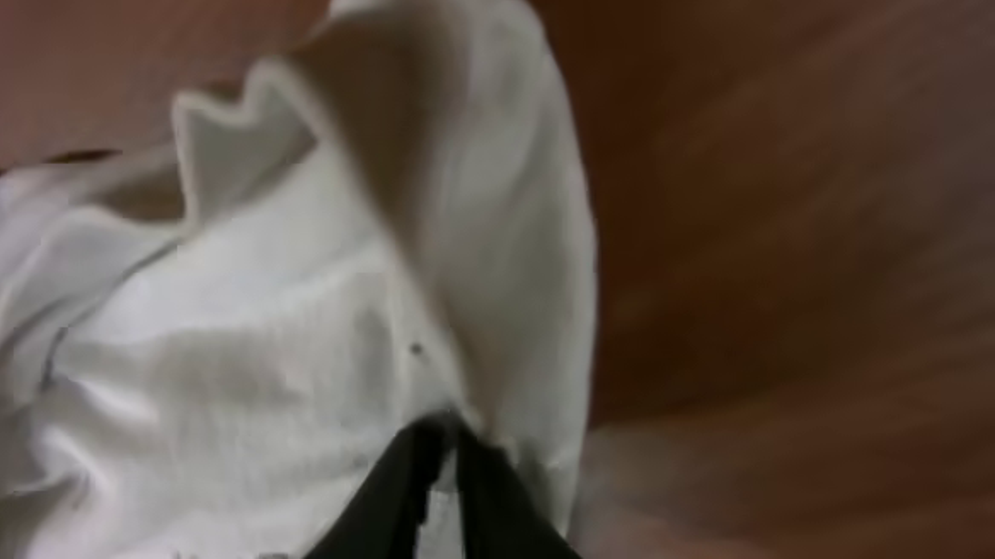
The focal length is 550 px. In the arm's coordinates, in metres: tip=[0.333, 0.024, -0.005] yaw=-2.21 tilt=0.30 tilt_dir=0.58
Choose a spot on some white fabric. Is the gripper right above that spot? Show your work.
White fabric: at (201, 309)
Where the gripper would land: (454, 429)
Offset right in the image ≈ -0.057 m
Offset up in the image ≈ 0.013 m
Image right, in the arm's axes = (cos(yaw), sin(yaw)) = (cos(-2.21), sin(-2.21)) = (-0.597, -0.803)
Image up, in the arm's axes = (-sin(yaw), cos(yaw)) = (0.803, -0.597)
Move = offset right × image right + offset up × image up = -0.057 × (-0.597, -0.803) + 0.013 × (0.803, -0.597) = (0.044, 0.038) m
Goal = tip + move = (0.333, 0.024) + (0.044, 0.038) = (0.377, 0.062) m
Length of the move = √(0.044² + 0.038²) = 0.058 m
Lined up (within 0.02 m)? 0.058 ≥ 0.02, so no
